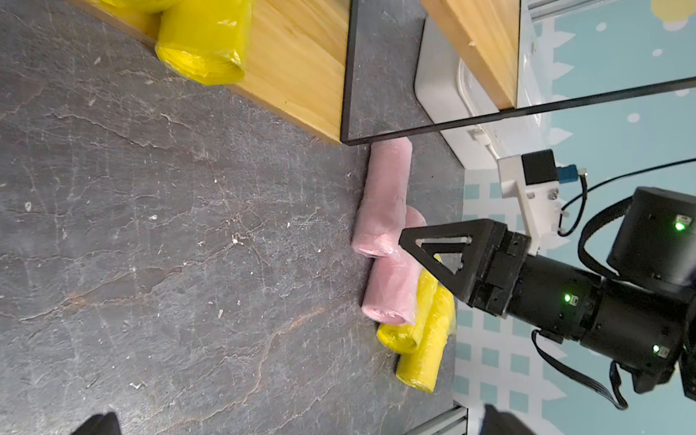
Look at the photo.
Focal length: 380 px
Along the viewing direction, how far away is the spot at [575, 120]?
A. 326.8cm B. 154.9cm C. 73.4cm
C
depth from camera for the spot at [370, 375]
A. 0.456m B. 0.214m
A
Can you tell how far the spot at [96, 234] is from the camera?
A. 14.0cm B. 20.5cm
B
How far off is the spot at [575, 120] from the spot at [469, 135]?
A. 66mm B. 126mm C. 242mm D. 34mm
C
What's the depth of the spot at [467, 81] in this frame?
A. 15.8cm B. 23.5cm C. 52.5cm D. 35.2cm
C
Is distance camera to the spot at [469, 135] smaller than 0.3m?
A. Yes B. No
B
